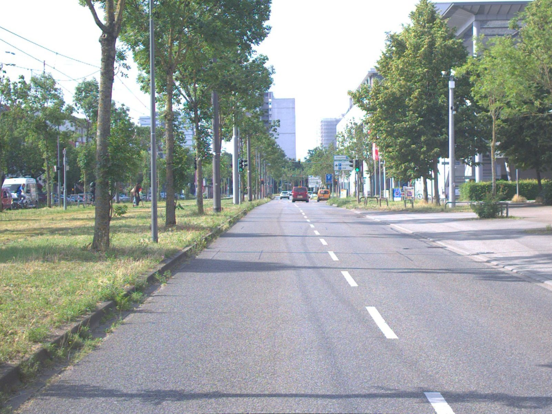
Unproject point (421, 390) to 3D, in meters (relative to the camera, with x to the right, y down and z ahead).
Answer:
(1.07, 1.35, 8.73)

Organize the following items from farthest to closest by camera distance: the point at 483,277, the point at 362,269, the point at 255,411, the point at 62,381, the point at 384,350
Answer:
the point at 362,269 → the point at 483,277 → the point at 384,350 → the point at 62,381 → the point at 255,411

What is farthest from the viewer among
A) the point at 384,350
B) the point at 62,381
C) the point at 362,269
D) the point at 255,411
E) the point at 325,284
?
the point at 362,269

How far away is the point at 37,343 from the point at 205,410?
2.49 m

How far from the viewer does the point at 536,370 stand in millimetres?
9796

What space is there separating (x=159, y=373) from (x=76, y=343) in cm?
124

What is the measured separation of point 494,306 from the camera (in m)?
15.1

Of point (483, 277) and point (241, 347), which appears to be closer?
point (241, 347)

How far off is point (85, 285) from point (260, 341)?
414 cm

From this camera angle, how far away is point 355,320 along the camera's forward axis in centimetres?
1319

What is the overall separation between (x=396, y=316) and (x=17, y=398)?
6.23m

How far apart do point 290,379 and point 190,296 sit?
6.52 metres

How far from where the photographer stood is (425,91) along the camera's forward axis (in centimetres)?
6374

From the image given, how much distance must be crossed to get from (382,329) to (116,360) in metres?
3.39

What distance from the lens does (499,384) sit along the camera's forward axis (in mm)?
9078

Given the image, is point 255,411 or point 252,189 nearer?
point 255,411

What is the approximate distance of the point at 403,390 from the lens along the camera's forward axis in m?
8.76

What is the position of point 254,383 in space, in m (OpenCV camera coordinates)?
(-0.17, 1.33, 8.95)

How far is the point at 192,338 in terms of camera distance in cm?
1157

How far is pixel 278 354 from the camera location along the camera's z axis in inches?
416

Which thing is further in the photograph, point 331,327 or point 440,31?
point 440,31

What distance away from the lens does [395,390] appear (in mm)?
8737

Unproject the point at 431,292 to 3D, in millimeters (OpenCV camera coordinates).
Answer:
(2209, 1209, 16758)
